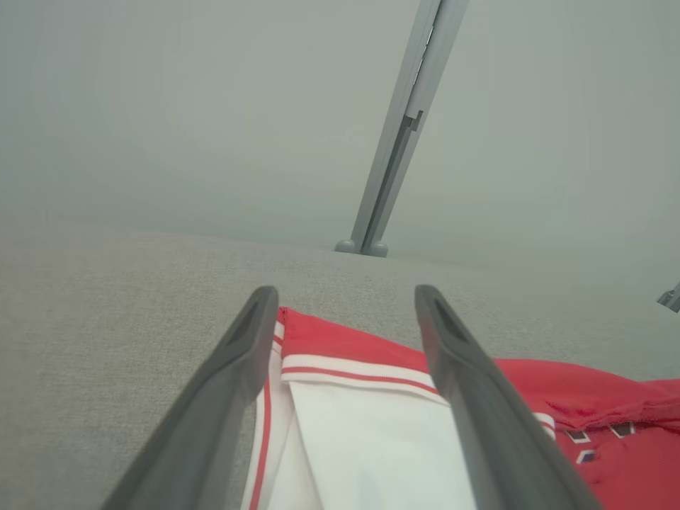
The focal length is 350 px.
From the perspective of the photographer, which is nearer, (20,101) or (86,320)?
(86,320)

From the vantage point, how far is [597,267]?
33.44 inches

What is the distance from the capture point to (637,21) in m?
0.56

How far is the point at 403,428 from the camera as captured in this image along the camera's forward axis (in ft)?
0.59

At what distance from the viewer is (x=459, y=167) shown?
26.17 inches

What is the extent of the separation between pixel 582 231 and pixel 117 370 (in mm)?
915

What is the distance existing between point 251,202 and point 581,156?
65.4cm

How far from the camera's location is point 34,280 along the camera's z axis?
24.0 cm

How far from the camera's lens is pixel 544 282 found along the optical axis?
1.534 ft

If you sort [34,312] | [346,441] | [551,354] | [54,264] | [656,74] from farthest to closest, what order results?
[656,74], [551,354], [54,264], [34,312], [346,441]

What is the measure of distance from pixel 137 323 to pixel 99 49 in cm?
44.6

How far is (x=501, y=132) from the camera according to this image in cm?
63.7

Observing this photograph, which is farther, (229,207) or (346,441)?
(229,207)

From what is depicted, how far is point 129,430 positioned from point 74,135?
526 millimetres

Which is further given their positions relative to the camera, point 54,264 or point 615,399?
point 54,264

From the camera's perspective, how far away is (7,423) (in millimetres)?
157

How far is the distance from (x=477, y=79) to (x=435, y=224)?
0.893ft

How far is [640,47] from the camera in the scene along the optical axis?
585mm

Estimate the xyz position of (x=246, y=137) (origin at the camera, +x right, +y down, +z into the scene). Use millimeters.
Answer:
(-149, -188, 567)

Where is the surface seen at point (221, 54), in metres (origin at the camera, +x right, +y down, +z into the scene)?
(-0.167, -0.282, 0.502)

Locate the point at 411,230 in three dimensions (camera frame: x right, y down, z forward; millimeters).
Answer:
(150, -51, 725)

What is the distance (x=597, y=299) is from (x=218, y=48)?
63.1cm

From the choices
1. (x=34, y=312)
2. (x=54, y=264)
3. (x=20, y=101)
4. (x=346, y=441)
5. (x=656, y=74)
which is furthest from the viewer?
(x=656, y=74)
